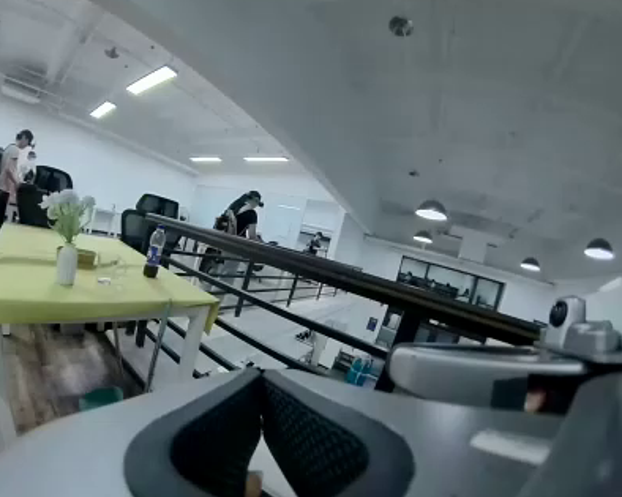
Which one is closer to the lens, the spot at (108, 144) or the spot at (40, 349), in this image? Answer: the spot at (40, 349)
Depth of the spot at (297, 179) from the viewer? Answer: 5.95 metres
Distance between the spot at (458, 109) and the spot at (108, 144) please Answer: 7.03 metres
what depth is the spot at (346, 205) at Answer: 4.92 metres
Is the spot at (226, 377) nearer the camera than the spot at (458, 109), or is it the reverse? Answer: the spot at (226, 377)
